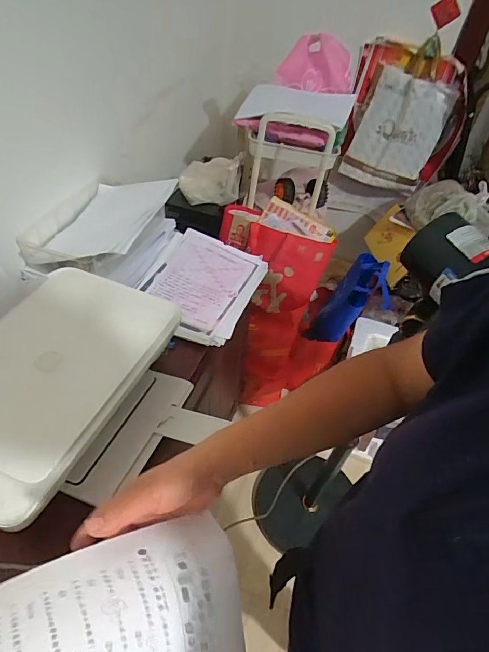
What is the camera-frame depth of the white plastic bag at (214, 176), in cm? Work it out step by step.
Edge pixels: (178, 179), (240, 179)
Physical size parallel to the image plane ~ 18.9 cm
Apparent size = 240 - 178 = 62 px
Focal length ~ 410 px
Depth = focal length * physical size / apparent size = 410 * 18.9 / 62 = 125.0 cm
